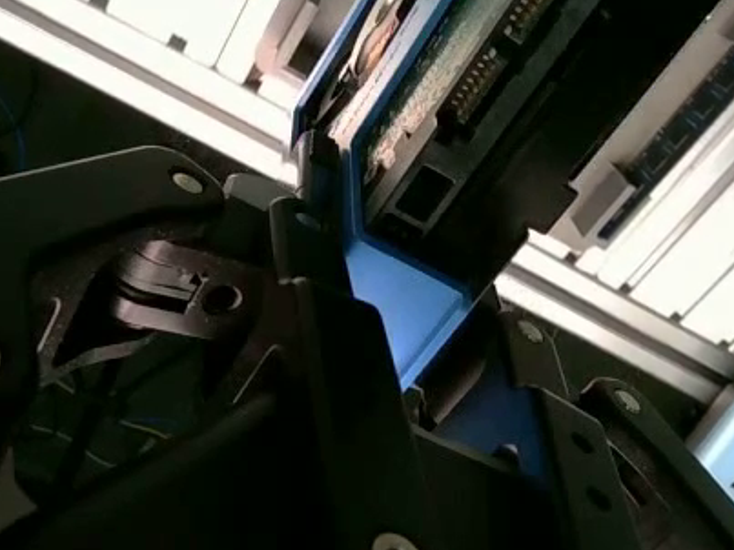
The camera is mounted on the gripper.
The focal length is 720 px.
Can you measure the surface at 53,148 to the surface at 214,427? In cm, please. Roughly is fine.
129 cm
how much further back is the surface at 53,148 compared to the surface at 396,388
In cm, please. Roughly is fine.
114 cm
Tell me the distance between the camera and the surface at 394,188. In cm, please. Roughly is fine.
12 cm
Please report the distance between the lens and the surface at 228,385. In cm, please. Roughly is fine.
10 cm
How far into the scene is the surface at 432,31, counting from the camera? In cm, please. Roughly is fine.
14 cm
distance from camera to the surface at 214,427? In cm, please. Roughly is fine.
8 cm
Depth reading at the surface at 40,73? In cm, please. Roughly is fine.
117 cm
